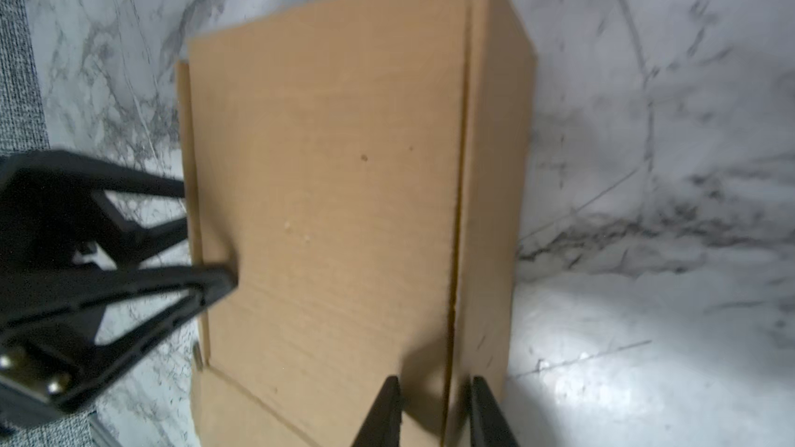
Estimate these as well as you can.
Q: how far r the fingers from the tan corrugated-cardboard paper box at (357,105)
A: About 8.6 cm straight-line.
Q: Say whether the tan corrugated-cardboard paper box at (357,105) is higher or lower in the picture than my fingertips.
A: The tan corrugated-cardboard paper box at (357,105) is higher in the picture.
